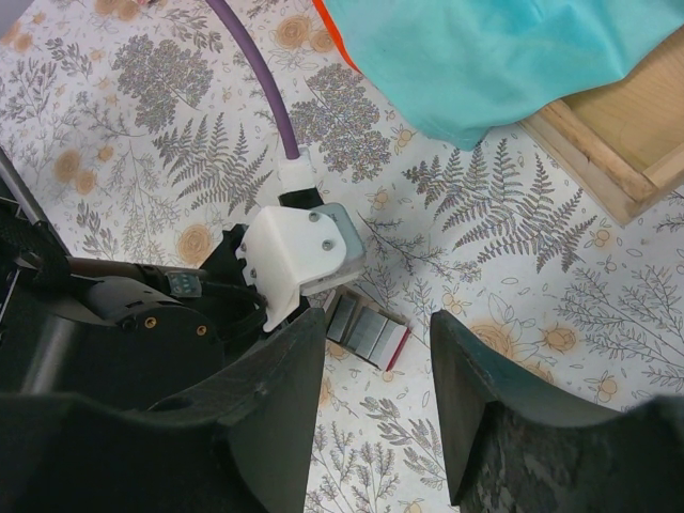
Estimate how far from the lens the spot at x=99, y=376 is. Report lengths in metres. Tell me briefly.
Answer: The distance between the lens and the spot at x=99, y=376 is 0.162 m.
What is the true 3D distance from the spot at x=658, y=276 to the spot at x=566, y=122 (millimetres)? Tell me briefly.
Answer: The 3D distance between the spot at x=658, y=276 and the spot at x=566, y=122 comes to 127 mm.
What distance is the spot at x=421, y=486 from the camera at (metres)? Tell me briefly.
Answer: In camera coordinates, the spot at x=421, y=486 has a depth of 0.337 m.
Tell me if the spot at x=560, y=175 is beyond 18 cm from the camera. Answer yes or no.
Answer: Yes
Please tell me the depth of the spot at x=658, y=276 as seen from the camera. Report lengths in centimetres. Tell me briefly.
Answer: In this image, the depth of the spot at x=658, y=276 is roughly 30.8 cm.
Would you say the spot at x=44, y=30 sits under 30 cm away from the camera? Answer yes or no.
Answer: No
